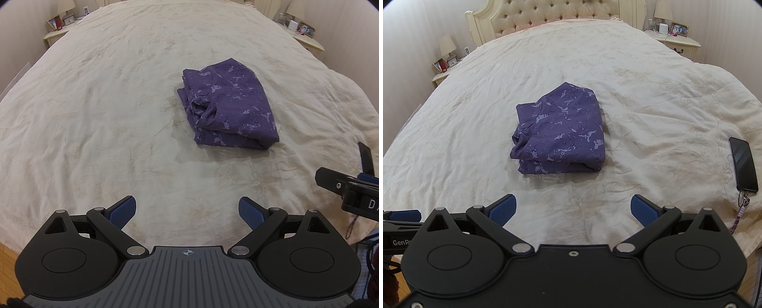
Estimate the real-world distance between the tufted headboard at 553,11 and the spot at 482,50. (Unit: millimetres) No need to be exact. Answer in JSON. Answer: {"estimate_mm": 722}
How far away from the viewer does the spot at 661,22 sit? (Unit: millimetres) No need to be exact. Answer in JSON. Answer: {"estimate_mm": 1181}
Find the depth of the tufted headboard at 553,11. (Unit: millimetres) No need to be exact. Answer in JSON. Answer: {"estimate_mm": 1176}
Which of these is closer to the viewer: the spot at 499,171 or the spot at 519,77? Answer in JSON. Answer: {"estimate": "spot at 499,171"}
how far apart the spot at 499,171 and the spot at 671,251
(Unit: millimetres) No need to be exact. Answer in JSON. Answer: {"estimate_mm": 456}
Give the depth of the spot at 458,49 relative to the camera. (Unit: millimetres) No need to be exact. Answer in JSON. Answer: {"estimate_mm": 1343}
